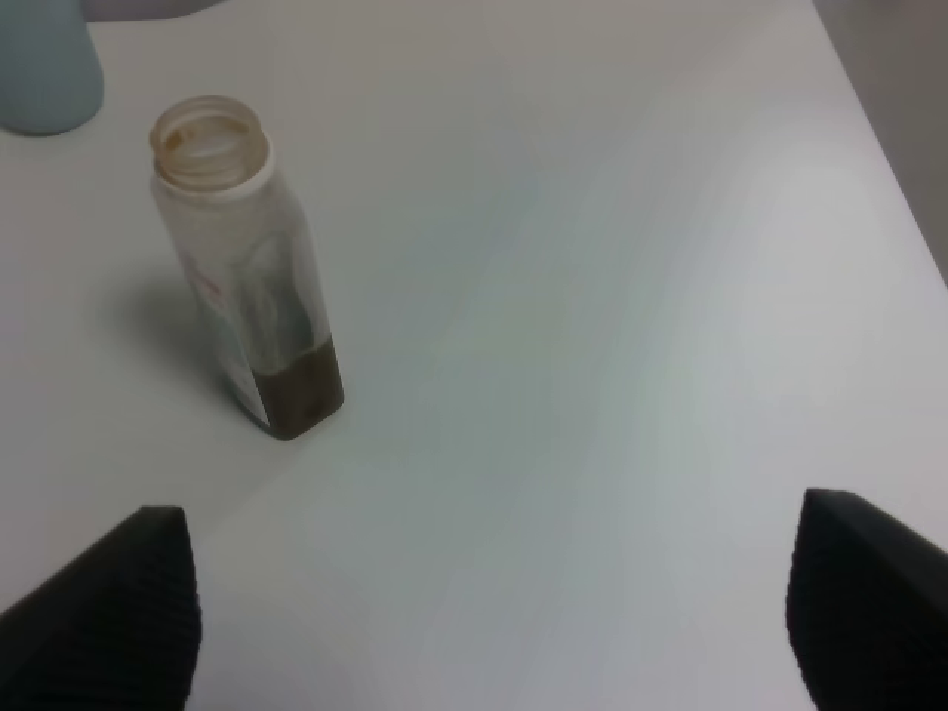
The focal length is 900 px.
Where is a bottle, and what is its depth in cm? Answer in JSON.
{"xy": [245, 268], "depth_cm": 33.3}
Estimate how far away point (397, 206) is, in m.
0.507
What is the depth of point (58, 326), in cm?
44.4
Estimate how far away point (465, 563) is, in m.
0.376
